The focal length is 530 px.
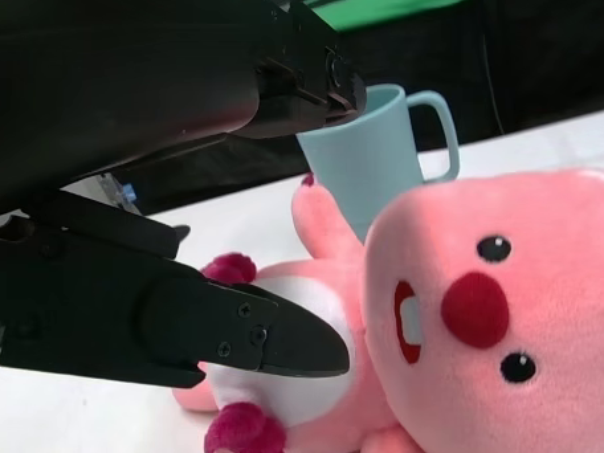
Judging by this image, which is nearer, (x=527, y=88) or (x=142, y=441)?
(x=142, y=441)

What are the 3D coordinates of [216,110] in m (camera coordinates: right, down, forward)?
(-0.014, -0.018, 0.084)

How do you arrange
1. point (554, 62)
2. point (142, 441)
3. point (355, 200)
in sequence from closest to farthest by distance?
point (142, 441) → point (355, 200) → point (554, 62)

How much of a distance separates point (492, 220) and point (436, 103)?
233 mm

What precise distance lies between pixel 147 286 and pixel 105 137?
0.131 feet

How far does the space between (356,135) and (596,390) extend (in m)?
0.23

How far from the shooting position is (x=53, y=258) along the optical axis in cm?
8.8

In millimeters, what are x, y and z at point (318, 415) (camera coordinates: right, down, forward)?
(6, 65, 179)

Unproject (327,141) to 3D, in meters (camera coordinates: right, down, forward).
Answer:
(0.017, -0.057, 0.359)

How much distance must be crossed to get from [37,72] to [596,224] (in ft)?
0.52

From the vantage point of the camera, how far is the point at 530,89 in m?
0.87

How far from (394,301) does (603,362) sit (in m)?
0.06

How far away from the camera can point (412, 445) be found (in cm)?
18.5

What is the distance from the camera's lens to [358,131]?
350 mm

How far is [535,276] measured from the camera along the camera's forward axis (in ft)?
0.50

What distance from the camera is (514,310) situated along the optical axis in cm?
14.8

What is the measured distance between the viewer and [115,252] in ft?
0.32

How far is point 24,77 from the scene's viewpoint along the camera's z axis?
59 mm

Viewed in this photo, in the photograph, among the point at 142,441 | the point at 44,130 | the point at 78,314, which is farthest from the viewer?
the point at 142,441

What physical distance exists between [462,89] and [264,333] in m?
0.86

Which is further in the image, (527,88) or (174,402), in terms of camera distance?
(527,88)

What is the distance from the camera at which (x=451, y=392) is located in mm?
149

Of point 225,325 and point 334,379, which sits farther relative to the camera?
point 334,379
